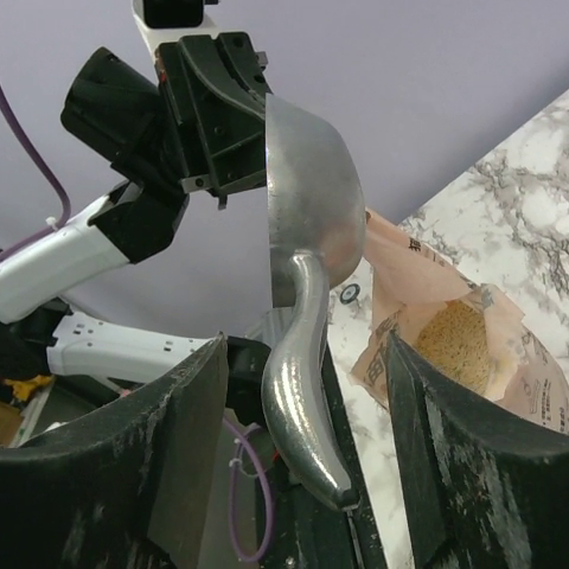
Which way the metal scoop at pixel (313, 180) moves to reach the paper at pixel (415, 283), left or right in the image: right.
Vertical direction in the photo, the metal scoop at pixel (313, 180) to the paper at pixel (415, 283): down.
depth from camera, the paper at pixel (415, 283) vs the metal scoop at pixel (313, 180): farther
